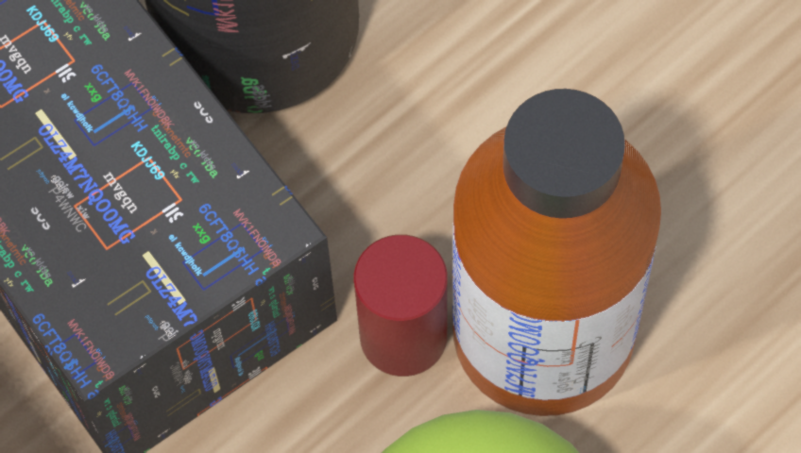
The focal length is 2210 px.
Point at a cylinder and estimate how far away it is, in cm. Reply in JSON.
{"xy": [401, 304], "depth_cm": 61.9}
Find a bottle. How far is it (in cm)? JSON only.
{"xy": [552, 255], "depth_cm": 56.3}
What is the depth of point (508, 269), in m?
0.570
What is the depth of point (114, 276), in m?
0.605
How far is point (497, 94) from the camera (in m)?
0.698
